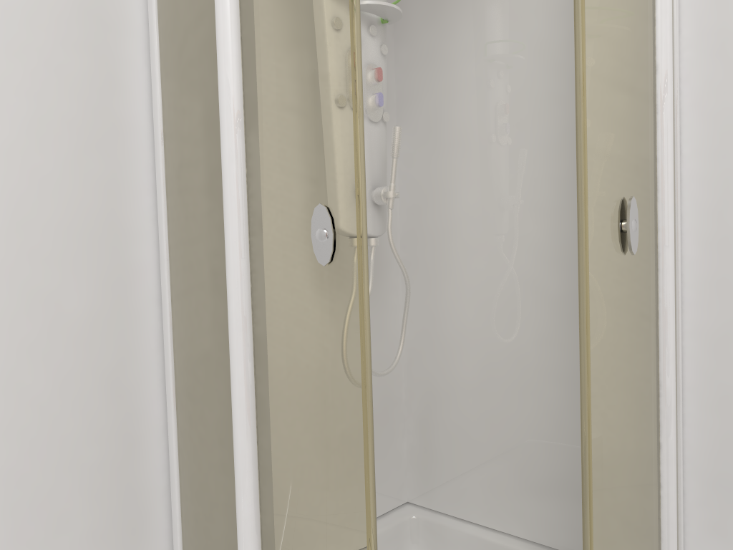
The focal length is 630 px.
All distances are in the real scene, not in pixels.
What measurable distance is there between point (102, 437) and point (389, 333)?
0.94m

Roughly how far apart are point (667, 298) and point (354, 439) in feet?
2.31

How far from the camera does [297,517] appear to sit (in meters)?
1.18

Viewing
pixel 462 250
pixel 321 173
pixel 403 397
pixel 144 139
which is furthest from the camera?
pixel 403 397

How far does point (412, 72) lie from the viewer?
200cm

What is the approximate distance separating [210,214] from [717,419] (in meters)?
1.24

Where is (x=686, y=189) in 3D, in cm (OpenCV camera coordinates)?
(75, -20, 150)

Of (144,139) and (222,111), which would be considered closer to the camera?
(222,111)

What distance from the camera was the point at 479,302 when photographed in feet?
6.17

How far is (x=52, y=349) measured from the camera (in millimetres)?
1292

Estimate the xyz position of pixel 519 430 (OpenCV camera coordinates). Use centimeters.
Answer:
(44, 45, 182)

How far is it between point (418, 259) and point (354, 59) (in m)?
1.01

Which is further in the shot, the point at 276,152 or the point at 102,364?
the point at 102,364

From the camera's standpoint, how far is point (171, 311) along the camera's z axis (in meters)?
1.42

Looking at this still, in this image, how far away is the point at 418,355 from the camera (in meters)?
2.05

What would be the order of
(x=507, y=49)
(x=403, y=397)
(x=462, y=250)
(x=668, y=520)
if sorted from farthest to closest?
1. (x=403, y=397)
2. (x=462, y=250)
3. (x=507, y=49)
4. (x=668, y=520)

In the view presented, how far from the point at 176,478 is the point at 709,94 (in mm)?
1492

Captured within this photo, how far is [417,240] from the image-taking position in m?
2.02

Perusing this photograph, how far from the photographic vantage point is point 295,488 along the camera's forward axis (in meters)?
1.18

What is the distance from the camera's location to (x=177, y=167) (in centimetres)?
134

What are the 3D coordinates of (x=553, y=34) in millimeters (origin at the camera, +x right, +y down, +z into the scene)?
(495, -638, 1680)

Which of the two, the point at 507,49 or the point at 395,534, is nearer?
the point at 507,49

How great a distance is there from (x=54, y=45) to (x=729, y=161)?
1.48m
